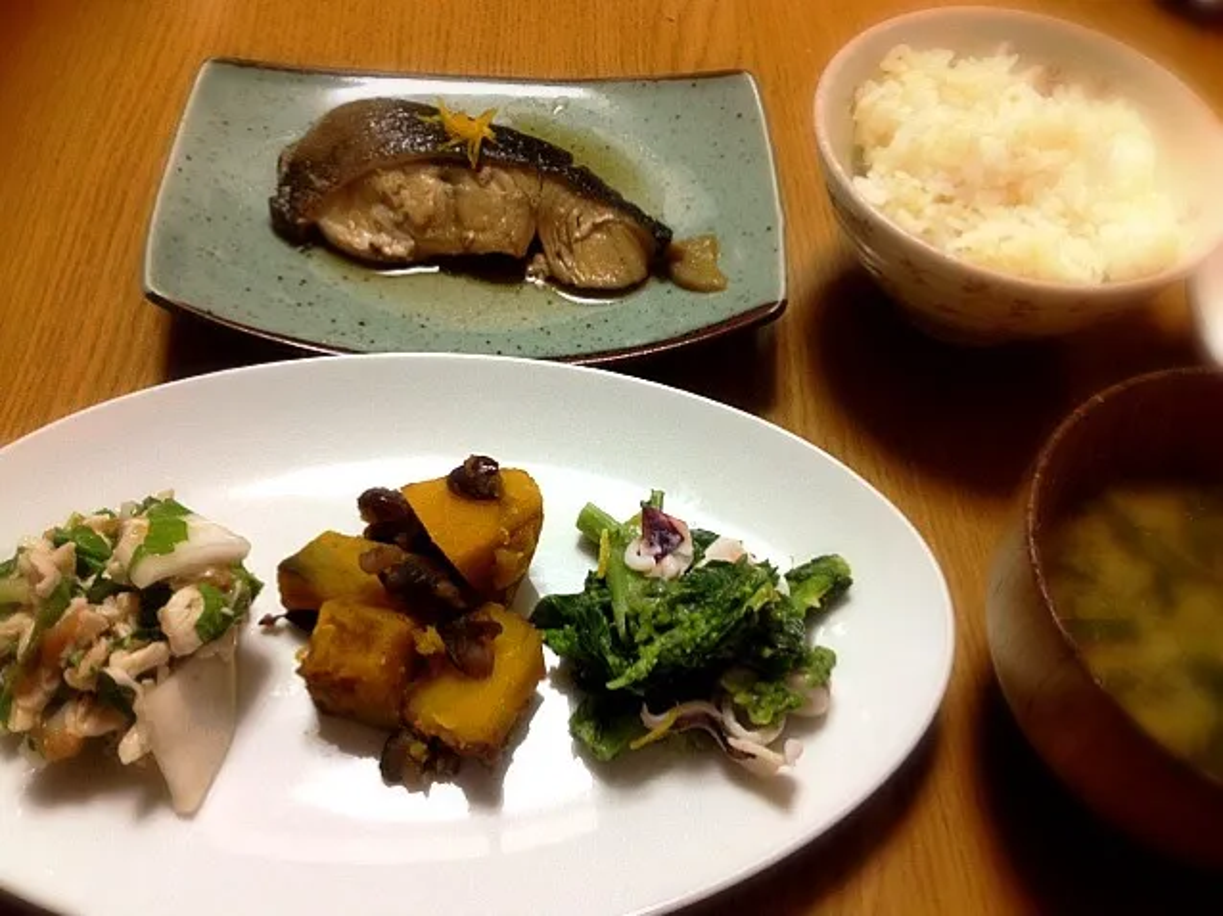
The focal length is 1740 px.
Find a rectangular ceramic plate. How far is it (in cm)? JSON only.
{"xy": [466, 313], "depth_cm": 52.7}
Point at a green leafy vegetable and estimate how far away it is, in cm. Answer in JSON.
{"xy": [685, 633], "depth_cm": 41.5}
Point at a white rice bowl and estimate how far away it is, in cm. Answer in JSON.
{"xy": [1015, 167], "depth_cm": 49.7}
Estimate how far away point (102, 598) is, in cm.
41.1
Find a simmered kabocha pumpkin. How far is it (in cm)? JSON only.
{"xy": [424, 614], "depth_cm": 41.7}
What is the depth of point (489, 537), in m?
0.420
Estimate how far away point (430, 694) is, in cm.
40.9
